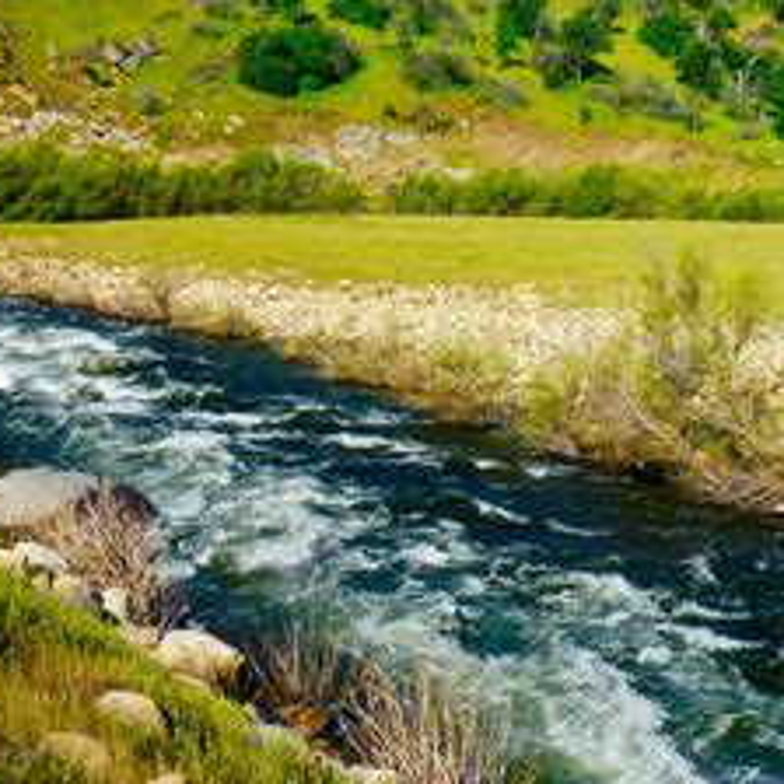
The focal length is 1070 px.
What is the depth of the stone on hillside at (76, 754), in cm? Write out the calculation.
Opposite edges: (44, 735), (112, 766)
Physical size ≈ 37.7 cm
Size in the image = √((112 - 44)² + (766 - 735)²) = 75 px
Distance from the camera = focal length × physical size / size in the image = 1070 × 37.7 / 75 = 537.9 cm
